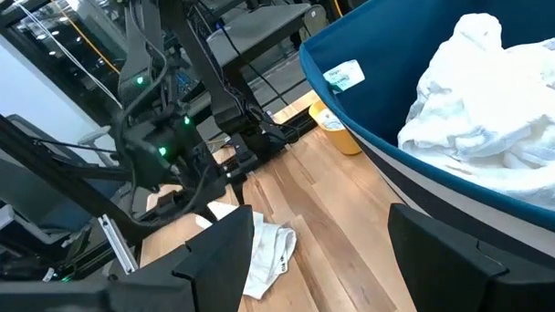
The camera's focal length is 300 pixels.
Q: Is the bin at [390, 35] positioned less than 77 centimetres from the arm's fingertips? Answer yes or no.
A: Yes.
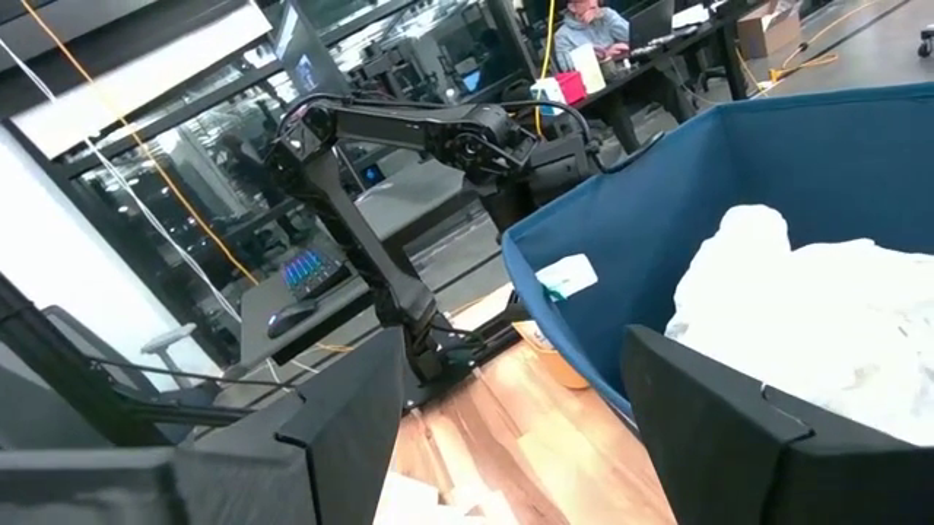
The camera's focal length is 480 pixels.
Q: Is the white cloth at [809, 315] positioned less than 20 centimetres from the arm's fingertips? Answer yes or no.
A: No.
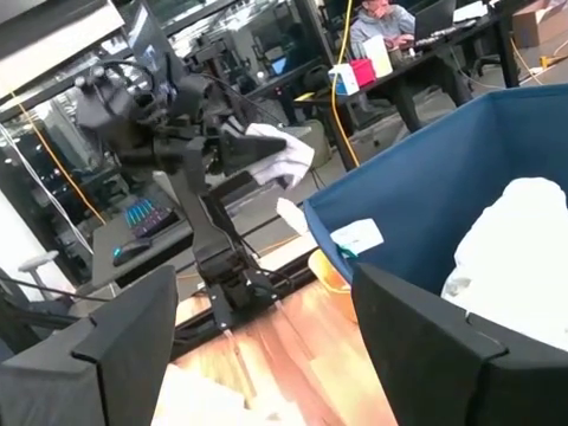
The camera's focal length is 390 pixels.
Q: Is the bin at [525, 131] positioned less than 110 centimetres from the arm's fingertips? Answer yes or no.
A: Yes.
